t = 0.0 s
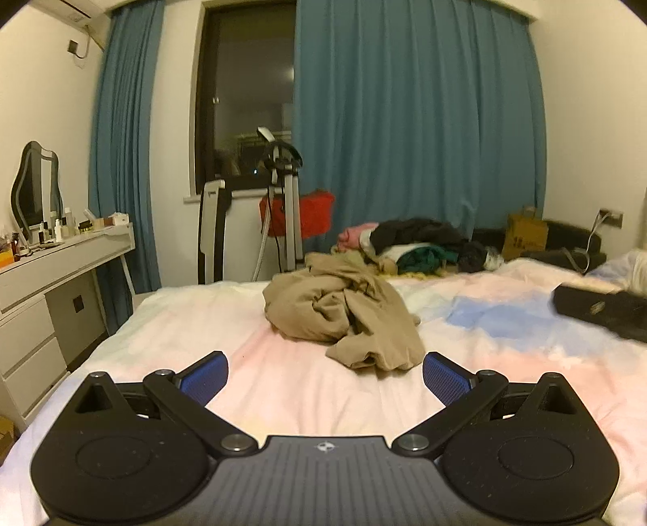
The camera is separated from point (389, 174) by 1781 millimeters.
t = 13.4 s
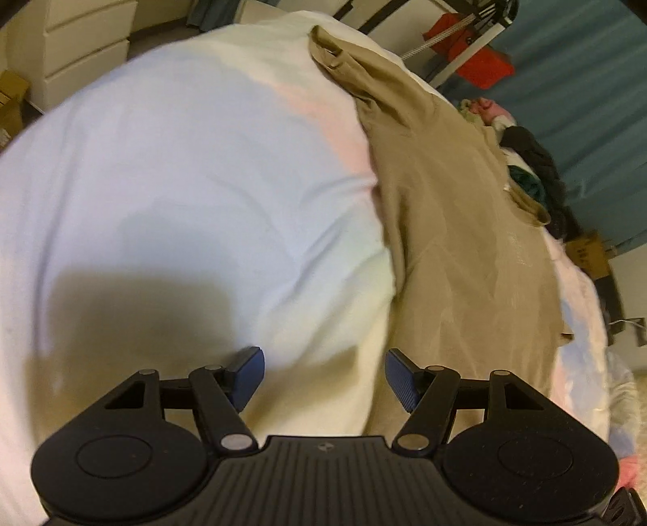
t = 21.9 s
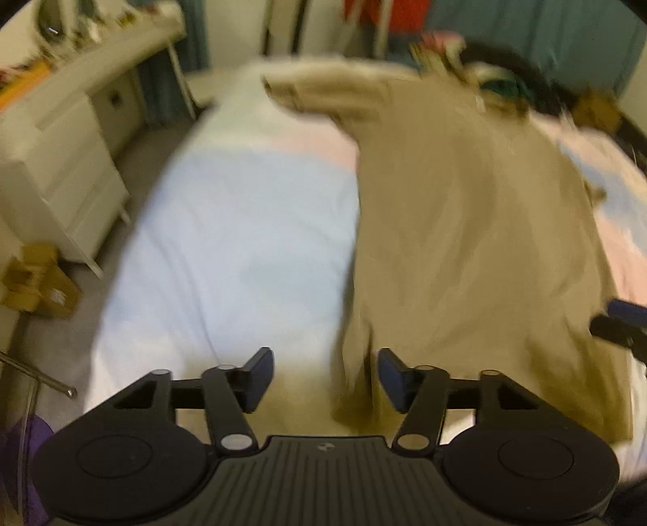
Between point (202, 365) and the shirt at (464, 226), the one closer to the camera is point (202, 365).
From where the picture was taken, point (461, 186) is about 378 millimeters away.
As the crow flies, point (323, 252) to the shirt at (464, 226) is 180 millimeters.
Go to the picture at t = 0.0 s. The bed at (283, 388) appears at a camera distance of 346 millimeters.
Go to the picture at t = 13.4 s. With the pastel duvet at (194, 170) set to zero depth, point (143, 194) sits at -32 millimeters.
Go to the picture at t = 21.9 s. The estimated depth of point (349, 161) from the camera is 390 millimeters.
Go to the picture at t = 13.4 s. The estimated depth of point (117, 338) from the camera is 148 millimeters.
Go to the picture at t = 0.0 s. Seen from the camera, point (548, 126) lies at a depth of 1609 millimeters.
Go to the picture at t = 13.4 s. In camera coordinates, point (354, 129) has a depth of 360 millimeters.
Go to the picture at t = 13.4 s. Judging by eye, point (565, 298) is 696 millimeters from the camera.
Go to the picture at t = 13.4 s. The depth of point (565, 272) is 773 millimeters.
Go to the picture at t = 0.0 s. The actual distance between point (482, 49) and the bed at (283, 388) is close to 2438 millimeters.
